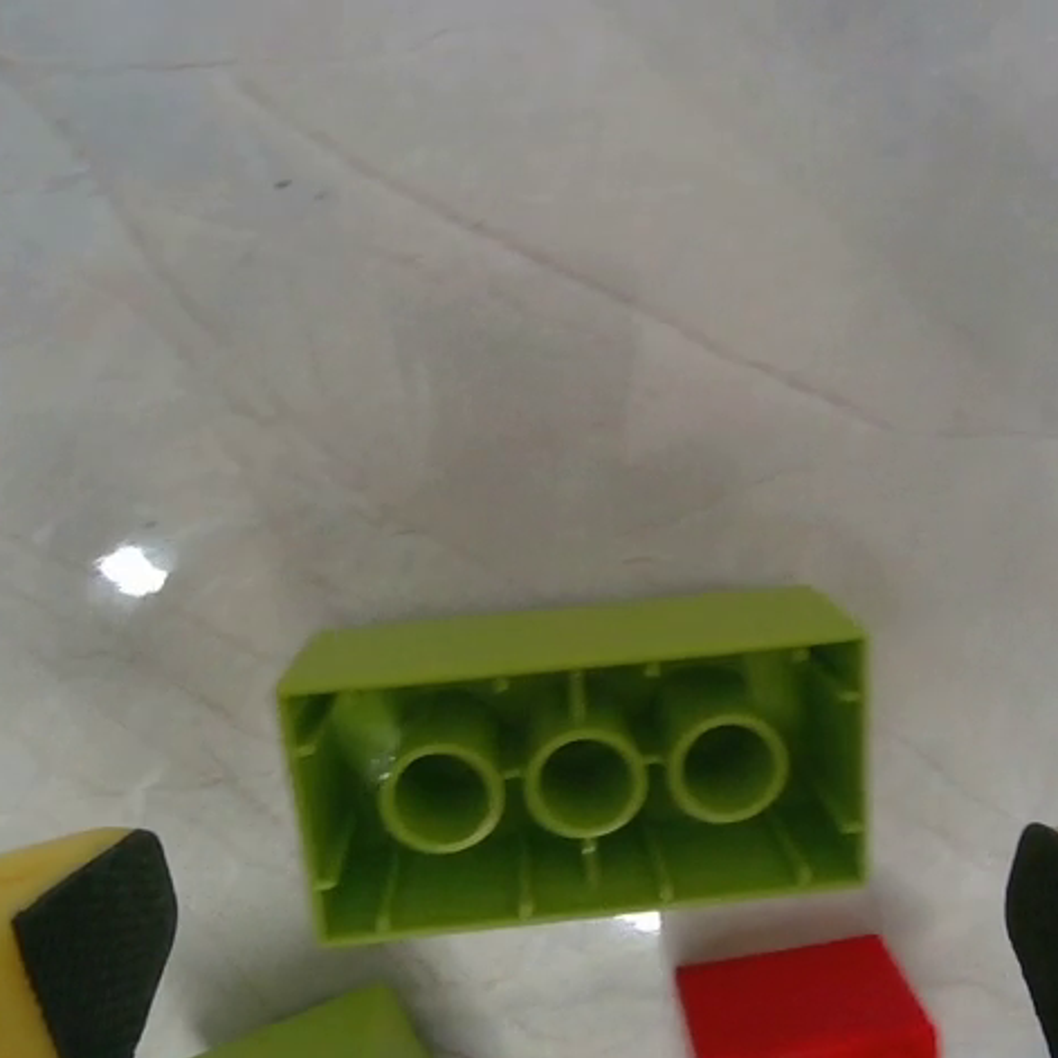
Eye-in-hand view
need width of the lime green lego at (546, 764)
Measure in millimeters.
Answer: 36 mm
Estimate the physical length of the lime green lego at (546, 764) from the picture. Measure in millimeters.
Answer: 63 mm
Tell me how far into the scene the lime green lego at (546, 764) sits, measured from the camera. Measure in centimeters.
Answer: 10.6 cm
